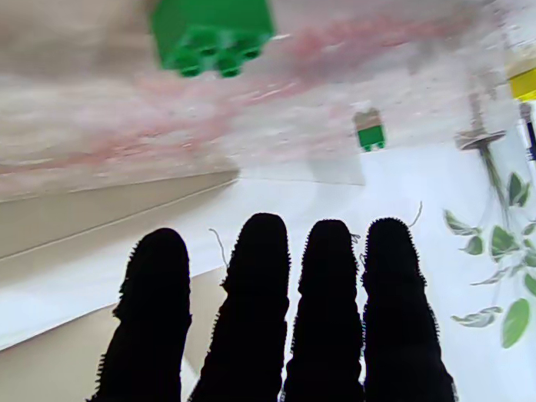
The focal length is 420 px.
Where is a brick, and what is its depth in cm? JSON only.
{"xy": [211, 21], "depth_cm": 13.0}
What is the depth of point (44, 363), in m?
0.393
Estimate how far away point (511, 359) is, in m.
0.866
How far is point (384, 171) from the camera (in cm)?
74.9
